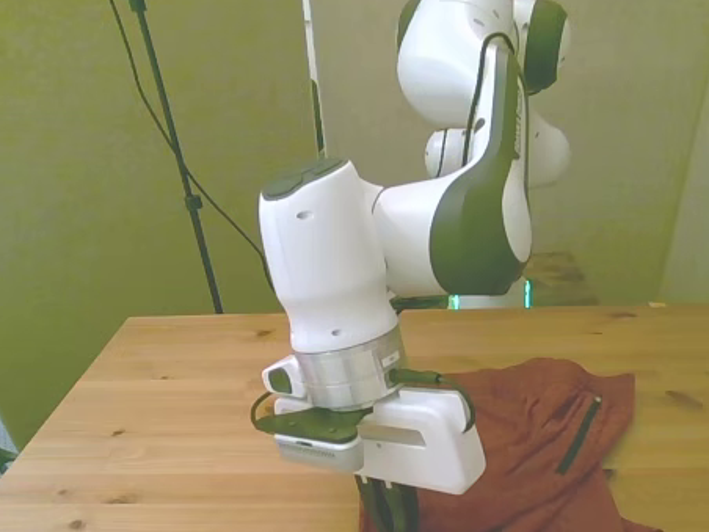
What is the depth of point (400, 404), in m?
0.469
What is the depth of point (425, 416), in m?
0.455
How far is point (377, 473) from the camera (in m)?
0.517
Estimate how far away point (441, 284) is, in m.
0.495
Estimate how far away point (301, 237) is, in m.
0.433
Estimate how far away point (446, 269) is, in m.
0.477
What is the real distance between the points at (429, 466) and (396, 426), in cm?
4.0
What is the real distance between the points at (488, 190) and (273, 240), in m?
0.163
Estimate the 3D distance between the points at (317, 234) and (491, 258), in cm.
13.1
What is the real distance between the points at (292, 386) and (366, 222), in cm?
15.2
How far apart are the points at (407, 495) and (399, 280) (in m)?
0.188
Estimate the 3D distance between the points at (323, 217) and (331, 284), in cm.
4.7
